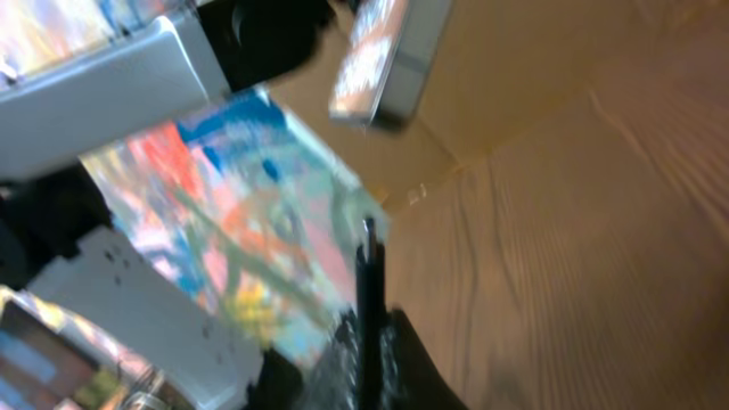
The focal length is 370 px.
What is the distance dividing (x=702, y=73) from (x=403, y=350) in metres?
0.596

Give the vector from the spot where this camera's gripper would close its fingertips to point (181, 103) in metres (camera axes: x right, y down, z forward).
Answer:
(-0.110, -0.096, 0.131)

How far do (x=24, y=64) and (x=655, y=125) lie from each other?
131.6cm

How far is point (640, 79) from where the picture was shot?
1.772ft

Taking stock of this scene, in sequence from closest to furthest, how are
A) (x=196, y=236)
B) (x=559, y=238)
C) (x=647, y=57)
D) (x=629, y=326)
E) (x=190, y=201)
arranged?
(x=629, y=326), (x=559, y=238), (x=647, y=57), (x=190, y=201), (x=196, y=236)

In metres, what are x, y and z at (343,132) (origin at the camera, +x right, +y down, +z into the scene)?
(-0.038, -0.154, 0.807)

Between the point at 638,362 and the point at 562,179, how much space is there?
283 millimetres

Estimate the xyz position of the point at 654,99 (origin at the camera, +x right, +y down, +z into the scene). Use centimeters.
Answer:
(38.9, -13.7, 48.5)

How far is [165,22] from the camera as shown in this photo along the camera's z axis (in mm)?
206

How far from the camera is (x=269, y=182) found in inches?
37.46

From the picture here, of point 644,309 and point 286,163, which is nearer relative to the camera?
point 644,309

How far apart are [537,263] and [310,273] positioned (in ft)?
2.486

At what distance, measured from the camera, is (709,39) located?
1.625 ft

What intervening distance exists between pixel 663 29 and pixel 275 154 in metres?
0.777

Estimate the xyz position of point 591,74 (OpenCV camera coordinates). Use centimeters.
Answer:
(40.2, -22.4, 63.8)

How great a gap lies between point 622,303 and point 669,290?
0.115ft

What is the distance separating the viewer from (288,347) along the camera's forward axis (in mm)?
1290

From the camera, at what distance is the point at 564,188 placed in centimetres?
48.8

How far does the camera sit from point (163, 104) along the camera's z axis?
22.6 cm

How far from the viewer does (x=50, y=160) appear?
24.3cm

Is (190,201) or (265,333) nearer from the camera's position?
(190,201)

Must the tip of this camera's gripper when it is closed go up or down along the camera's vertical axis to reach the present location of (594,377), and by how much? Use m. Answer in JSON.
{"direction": "down", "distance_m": 0.105}

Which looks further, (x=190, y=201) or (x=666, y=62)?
(x=190, y=201)

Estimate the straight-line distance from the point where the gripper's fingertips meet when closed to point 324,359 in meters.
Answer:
0.025

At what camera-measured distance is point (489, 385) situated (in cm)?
35.7

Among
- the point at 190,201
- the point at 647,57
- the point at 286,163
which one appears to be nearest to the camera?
the point at 647,57

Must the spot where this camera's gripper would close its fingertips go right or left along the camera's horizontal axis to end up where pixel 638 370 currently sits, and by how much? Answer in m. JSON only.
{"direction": "right", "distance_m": 0.208}
